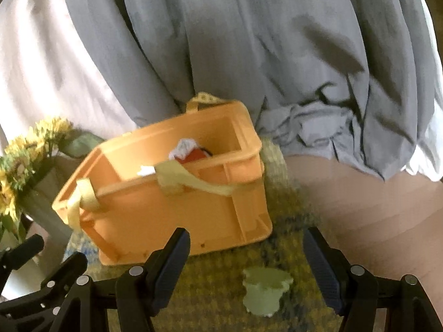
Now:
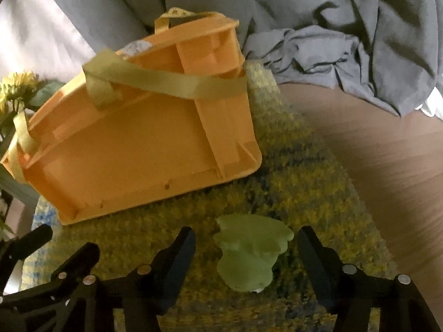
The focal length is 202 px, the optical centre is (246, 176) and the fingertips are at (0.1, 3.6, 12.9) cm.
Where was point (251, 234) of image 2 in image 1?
[265, 278]
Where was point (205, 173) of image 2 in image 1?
[231, 237]
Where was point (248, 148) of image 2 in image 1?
[262, 219]
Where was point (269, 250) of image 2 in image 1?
[277, 287]
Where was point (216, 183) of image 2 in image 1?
[240, 244]
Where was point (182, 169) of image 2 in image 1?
[215, 234]
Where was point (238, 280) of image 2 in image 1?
[257, 307]
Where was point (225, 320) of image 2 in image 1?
out of view
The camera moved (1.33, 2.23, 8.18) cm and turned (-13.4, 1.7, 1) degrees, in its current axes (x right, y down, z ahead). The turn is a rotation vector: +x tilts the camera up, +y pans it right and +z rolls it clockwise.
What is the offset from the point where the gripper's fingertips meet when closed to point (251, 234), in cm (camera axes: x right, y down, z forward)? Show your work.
Same point in image 1: (265, 278)
Lens distortion: too large to triangulate
Depth by eye ≈ 13.4 cm
Right of the camera ≈ 0.4 cm
Down from the camera ≈ 4.0 cm
Offset = (right, down, depth) - fingertips = (0.4, 4.0, 13.4) - (0.1, 3.6, 12.9) = (0.3, 0.4, 0.5) cm
Between the fingers? yes
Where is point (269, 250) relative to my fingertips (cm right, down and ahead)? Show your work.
Same point in image 1: (277, 287)
Lens distortion: too large to triangulate
Depth by eye ≈ 12.5 cm
Right of the camera ≈ 1.6 cm
Down from the camera ≈ 4.8 cm
Offset = (right, down, depth) - fingertips = (1.6, 4.8, 12.5) - (0.1, 3.6, 12.9) = (1.5, 1.2, -0.4) cm
Between the fingers? maybe
